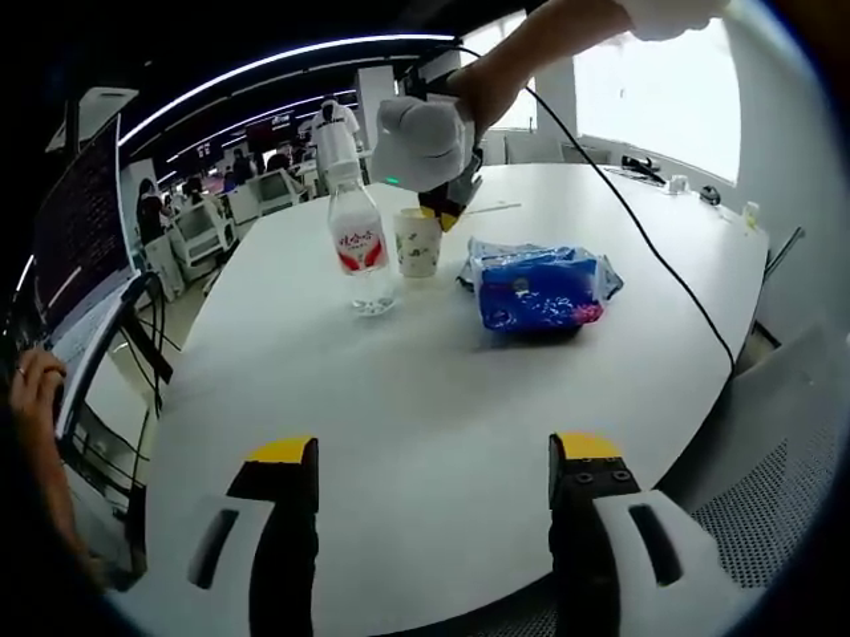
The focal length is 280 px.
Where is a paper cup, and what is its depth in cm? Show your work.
Pixel: (417, 232)
Opposite edges: (396, 242), (440, 242)
Size in pixels = 440 − 396 = 44 px
True size ≈ 5.6 cm
Distance from the camera = focal length × true size ÷ size in pixels = 280 × 5.6 ÷ 44 = 35.6 cm
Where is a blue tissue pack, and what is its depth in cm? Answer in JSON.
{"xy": [533, 288], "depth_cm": 27.8}
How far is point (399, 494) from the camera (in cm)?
16.5
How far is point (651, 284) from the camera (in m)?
0.324
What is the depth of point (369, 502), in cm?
16.0
